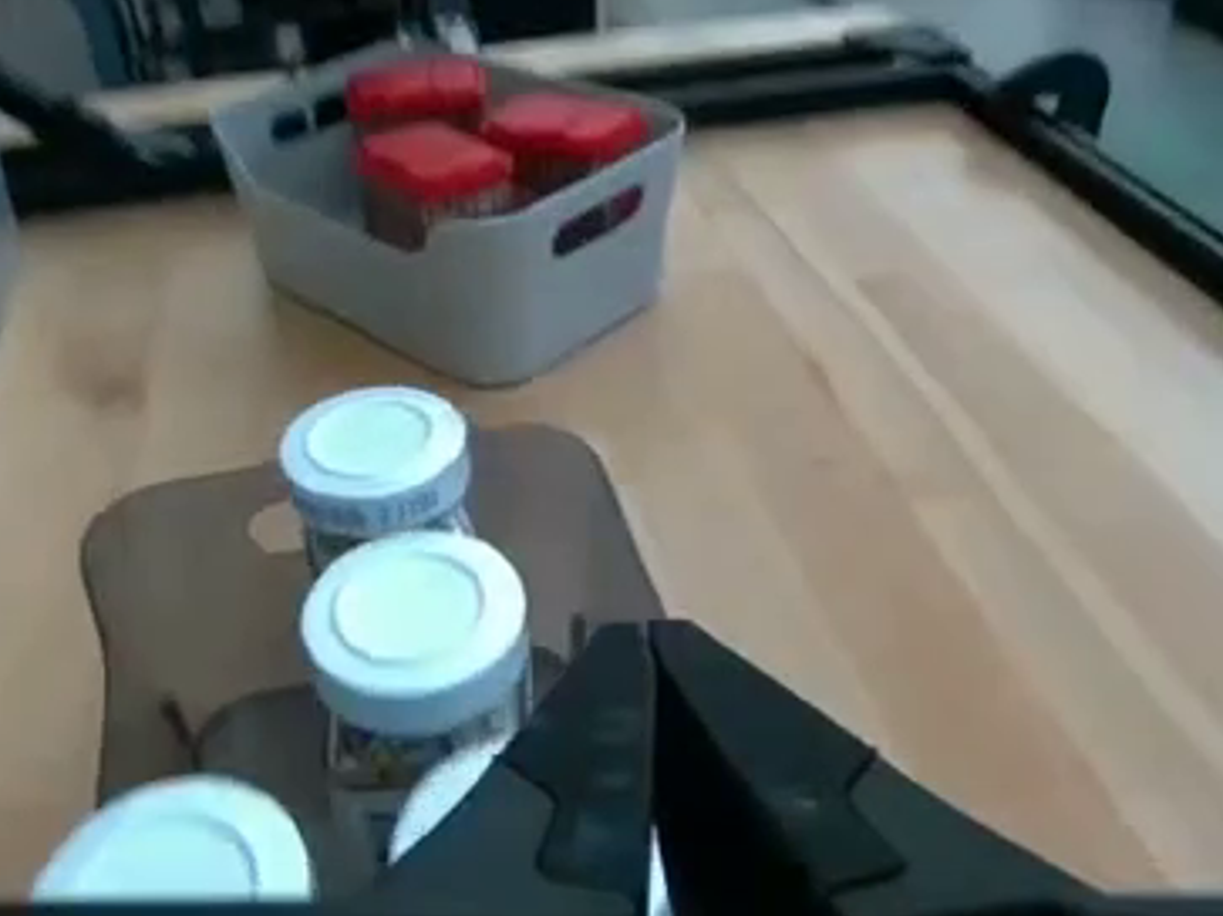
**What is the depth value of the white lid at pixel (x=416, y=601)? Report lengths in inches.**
I'd say 8.7 in.

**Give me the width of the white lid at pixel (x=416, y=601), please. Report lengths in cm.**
roughly 4.4 cm

